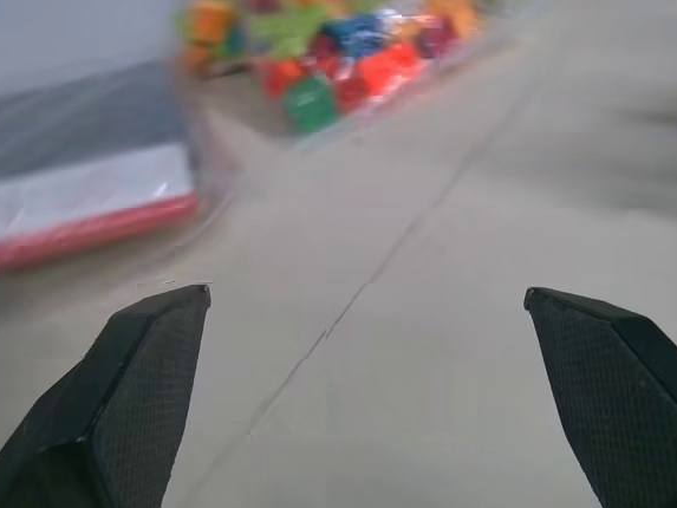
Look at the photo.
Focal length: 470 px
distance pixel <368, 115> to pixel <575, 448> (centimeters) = 34.9
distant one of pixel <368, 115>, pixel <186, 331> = pixel <368, 115>
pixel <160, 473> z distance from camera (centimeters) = 7.2
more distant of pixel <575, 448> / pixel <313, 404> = pixel <313, 404>
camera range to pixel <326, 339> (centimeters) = 23.1
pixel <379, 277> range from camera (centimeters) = 25.8
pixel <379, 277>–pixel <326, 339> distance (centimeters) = 5.0
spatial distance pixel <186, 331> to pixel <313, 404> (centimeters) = 12.8
